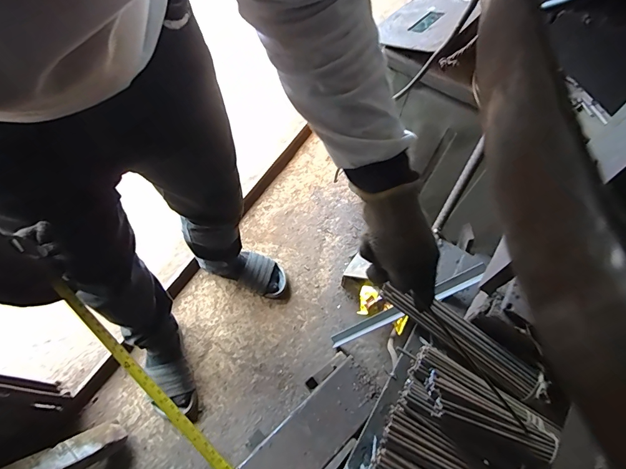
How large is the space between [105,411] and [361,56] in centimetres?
95.0

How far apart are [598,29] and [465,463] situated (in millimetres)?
552

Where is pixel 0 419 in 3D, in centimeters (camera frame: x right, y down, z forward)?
(-58.4, 34.6, 68.8)

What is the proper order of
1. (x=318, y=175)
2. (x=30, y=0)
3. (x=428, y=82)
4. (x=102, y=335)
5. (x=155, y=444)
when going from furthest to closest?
1. (x=318, y=175)
2. (x=155, y=444)
3. (x=428, y=82)
4. (x=102, y=335)
5. (x=30, y=0)

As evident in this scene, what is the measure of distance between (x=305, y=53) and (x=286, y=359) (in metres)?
0.80

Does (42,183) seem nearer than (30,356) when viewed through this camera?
Yes

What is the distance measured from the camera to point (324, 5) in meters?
0.29

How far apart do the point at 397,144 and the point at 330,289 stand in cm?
75.6

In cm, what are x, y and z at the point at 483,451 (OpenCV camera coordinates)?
(23.1, 29.5, 49.9)

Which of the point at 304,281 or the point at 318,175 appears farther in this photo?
the point at 318,175

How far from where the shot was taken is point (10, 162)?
473 mm

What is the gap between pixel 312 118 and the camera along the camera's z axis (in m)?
0.35

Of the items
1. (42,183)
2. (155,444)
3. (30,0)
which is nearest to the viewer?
(30,0)

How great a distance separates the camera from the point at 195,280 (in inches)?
40.84

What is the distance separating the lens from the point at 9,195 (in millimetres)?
471

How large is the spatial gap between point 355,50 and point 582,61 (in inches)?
12.88

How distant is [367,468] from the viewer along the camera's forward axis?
0.51 meters

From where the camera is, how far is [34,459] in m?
0.68

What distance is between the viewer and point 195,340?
95.9 centimetres

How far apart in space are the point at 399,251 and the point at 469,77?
501 mm

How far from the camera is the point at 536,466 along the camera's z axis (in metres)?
0.49

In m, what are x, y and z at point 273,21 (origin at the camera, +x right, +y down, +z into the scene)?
(-0.032, -0.176, 0.303)

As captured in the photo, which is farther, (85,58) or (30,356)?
(30,356)
